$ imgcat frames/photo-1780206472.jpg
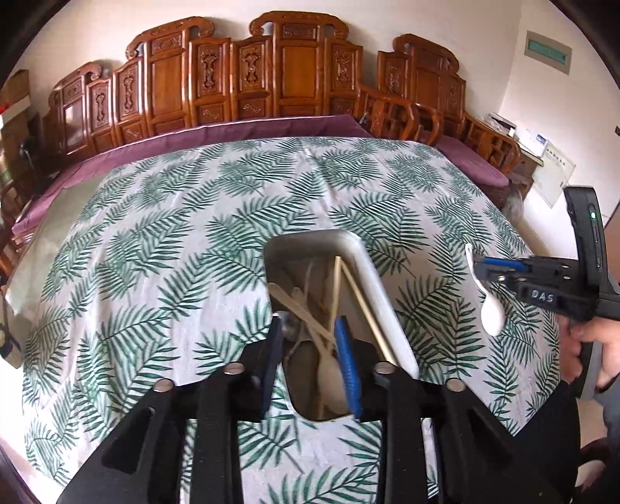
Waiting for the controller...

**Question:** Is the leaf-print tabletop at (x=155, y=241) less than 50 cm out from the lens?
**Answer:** yes

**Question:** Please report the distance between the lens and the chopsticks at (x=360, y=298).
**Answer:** 29.3 cm

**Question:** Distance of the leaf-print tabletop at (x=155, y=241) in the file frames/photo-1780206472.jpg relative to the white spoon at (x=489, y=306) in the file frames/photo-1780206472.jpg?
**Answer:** 54.1 cm

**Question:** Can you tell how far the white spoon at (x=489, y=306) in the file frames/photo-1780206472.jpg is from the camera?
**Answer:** 28.2 cm

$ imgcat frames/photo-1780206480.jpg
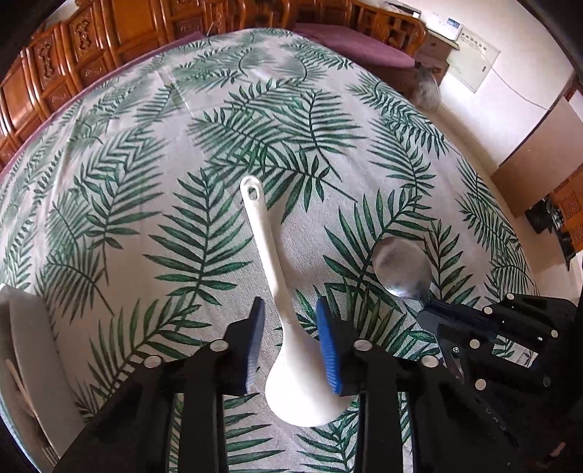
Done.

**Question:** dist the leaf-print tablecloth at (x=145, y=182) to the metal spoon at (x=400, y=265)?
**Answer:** 22.0 cm

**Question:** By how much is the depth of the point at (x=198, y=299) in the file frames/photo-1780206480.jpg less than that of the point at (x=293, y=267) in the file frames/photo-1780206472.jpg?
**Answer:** 18.7 cm

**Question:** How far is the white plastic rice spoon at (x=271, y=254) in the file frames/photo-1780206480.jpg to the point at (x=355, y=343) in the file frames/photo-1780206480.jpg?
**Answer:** 8.3 cm

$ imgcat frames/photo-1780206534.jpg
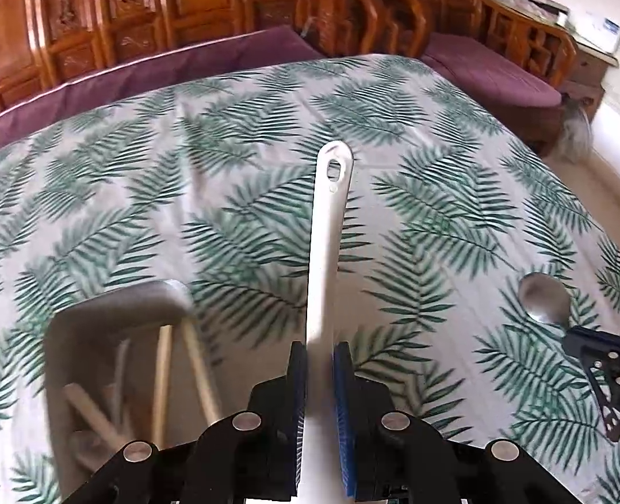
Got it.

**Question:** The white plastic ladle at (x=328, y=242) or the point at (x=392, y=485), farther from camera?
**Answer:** the white plastic ladle at (x=328, y=242)

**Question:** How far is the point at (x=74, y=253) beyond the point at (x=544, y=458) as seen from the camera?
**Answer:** 11.2 cm

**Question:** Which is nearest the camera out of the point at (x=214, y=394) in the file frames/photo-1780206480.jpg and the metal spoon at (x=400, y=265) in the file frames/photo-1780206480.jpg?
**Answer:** the point at (x=214, y=394) in the file frames/photo-1780206480.jpg

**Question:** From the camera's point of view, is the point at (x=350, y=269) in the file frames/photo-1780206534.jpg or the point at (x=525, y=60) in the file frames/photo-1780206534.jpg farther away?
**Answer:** the point at (x=525, y=60) in the file frames/photo-1780206534.jpg

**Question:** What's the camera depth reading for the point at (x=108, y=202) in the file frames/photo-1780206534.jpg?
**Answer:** 36.2 cm

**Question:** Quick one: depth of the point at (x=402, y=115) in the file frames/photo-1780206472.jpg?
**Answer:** 80.6 cm

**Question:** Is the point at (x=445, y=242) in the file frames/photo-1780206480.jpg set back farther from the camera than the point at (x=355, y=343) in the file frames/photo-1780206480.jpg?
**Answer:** yes

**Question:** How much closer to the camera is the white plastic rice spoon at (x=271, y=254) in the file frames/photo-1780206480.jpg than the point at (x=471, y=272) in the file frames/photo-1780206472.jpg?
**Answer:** 20.1 cm

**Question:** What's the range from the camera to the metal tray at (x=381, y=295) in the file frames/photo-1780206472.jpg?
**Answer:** 24.8 cm

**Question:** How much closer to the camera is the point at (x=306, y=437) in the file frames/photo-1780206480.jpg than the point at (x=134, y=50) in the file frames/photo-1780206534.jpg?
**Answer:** 84.3 cm

